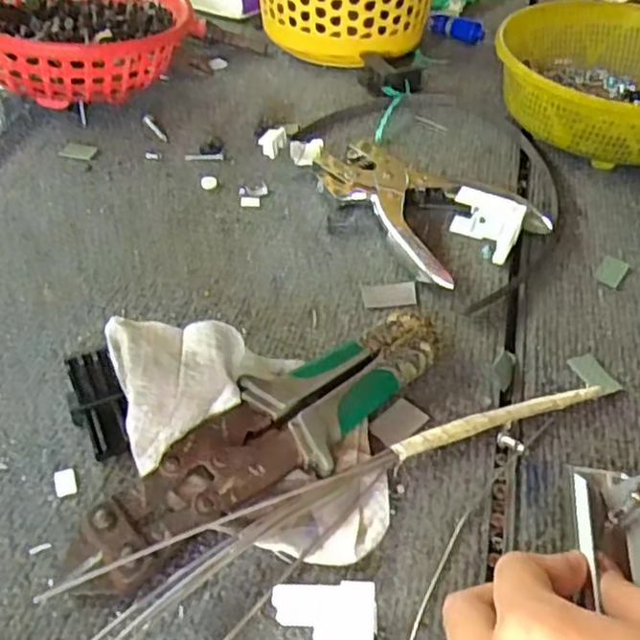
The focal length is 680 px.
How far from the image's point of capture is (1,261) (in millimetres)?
420

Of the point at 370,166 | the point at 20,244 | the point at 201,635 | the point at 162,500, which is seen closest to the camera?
the point at 201,635

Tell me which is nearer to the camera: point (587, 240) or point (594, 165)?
point (587, 240)

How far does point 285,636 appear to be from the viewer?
10.03 inches

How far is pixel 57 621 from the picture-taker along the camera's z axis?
0.851 feet

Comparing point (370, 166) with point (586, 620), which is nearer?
point (586, 620)

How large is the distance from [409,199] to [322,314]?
0.125 m

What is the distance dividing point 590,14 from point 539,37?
0.174 ft

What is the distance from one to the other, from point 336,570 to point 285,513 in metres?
0.032

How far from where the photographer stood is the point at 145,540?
270mm

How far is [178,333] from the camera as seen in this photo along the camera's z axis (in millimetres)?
314

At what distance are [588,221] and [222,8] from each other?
478 mm

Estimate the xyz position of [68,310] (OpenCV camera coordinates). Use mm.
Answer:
(-143, -5, 387)

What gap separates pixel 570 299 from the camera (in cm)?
39.9

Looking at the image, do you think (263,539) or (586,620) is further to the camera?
(263,539)

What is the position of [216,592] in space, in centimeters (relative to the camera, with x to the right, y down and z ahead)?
(-4.1, 10.7, 26.7)

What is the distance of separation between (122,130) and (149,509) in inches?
14.27

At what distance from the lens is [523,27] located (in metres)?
0.564

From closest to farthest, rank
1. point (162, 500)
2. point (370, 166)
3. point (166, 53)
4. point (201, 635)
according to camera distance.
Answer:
1. point (201, 635)
2. point (162, 500)
3. point (370, 166)
4. point (166, 53)

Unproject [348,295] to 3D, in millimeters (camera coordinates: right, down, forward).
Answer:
(16, -14, 396)

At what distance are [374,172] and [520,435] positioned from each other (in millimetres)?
218

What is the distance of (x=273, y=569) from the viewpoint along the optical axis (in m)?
0.273

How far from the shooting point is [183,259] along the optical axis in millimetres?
422
